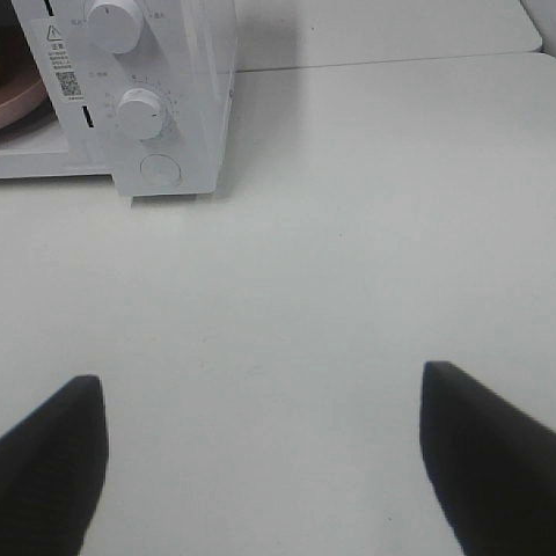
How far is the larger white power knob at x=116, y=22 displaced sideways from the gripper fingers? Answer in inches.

Estimate: 3.7 inches left.

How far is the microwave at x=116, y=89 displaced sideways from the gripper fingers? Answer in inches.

Estimate: 4.1 inches left.

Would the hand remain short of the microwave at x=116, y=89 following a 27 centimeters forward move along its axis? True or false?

true

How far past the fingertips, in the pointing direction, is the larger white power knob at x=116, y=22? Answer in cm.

Around 34.1 centimeters to go.

